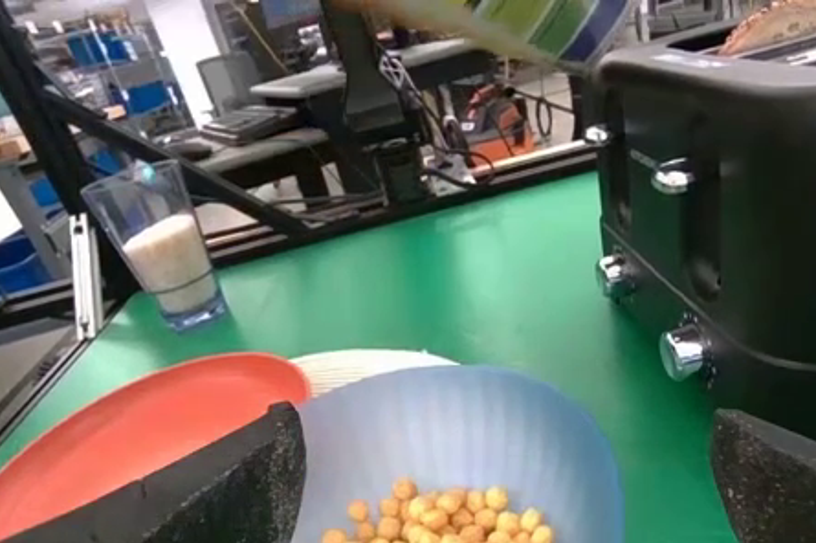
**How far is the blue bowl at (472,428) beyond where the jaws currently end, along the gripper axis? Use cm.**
About 14.7 centimetres, forward only.

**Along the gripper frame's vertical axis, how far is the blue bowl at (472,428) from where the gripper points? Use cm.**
It's 8.2 centimetres down.

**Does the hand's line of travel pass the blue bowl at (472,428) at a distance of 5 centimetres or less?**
No

